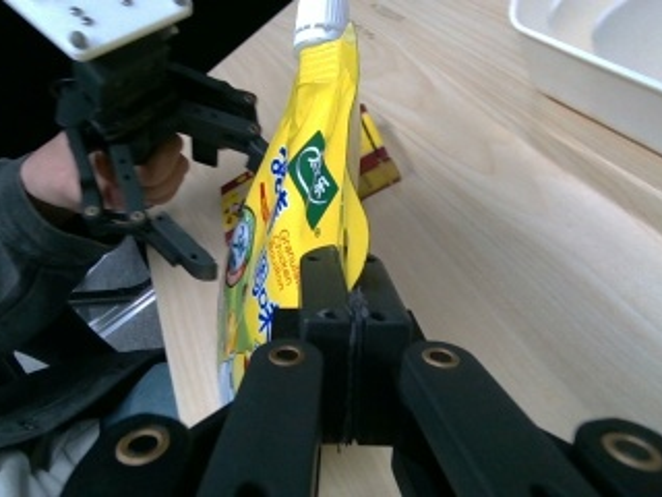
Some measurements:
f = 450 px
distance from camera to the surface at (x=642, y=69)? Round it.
23 cm.
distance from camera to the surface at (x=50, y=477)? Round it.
36 cm.
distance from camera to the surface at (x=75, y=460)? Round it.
38 cm.
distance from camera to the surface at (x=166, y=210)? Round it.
40 cm.
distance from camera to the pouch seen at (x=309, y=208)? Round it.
13 cm.
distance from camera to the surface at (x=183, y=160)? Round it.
29 cm.
